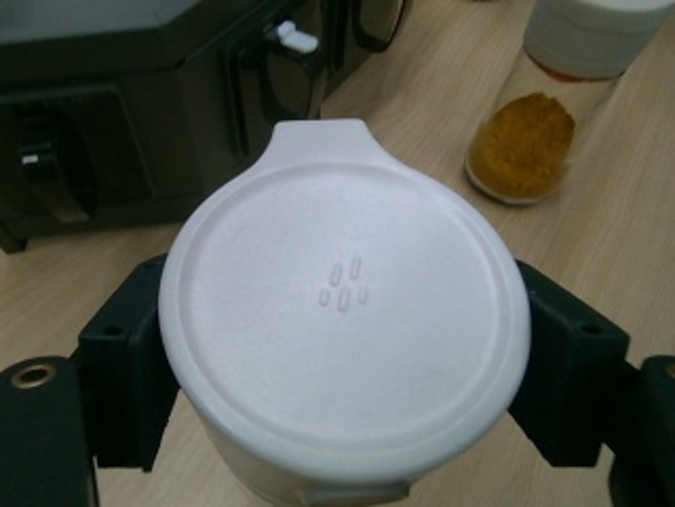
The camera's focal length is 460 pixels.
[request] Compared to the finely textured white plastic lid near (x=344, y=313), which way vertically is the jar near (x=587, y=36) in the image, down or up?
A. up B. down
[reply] A
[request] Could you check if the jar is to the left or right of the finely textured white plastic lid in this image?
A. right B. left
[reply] A
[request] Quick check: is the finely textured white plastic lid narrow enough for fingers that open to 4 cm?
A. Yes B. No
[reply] B
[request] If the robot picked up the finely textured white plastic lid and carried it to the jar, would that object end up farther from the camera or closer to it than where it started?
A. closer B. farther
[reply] B
